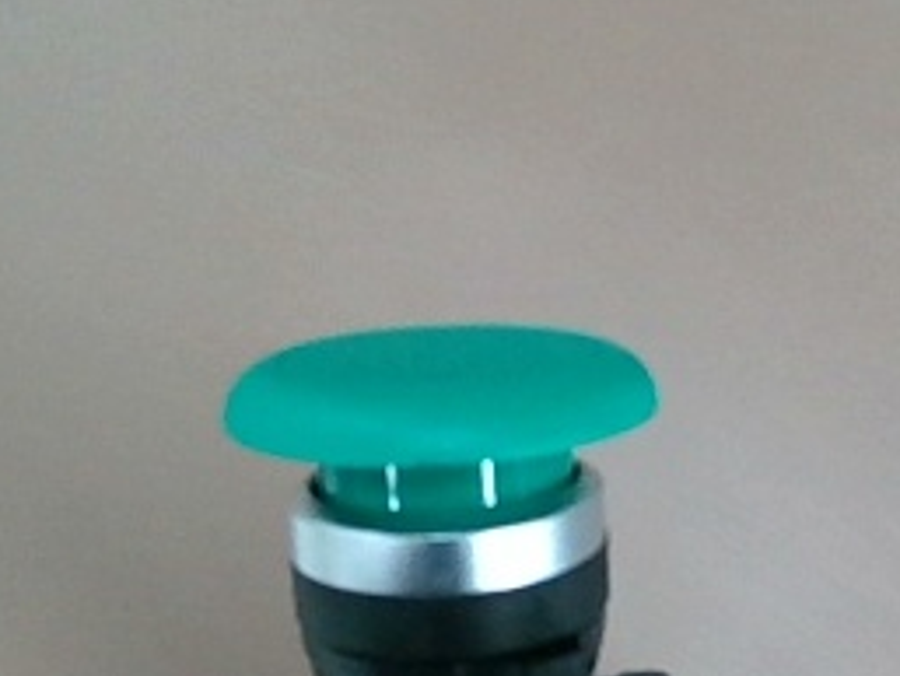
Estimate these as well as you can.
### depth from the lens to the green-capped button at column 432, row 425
approximately 0.114 metres

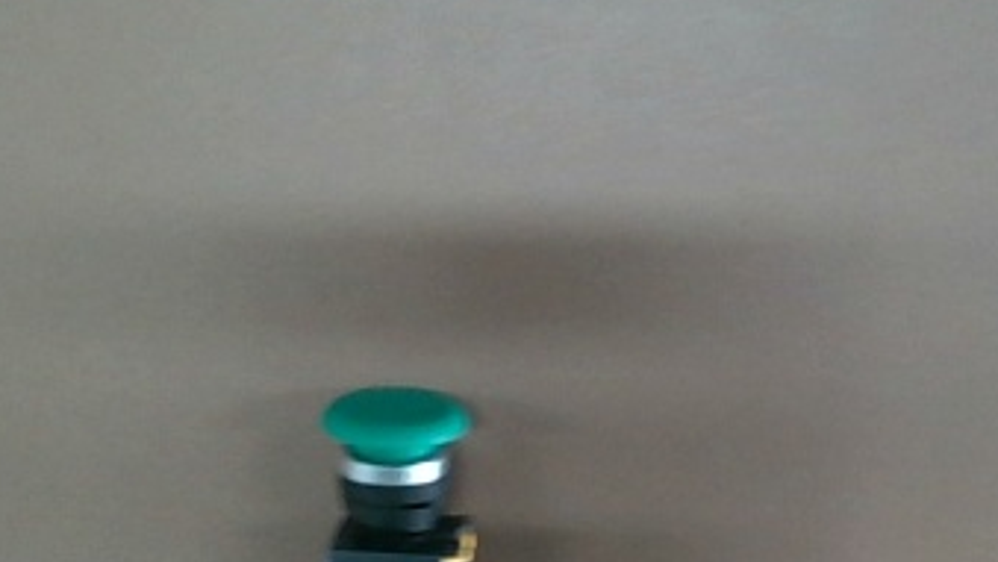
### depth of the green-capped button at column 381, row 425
approximately 0.302 metres

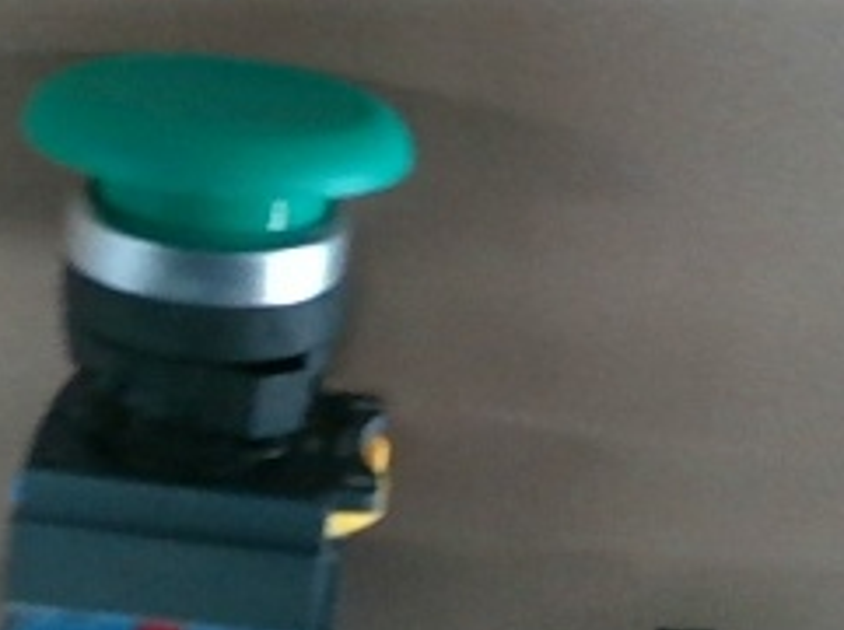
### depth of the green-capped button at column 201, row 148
approximately 0.130 metres

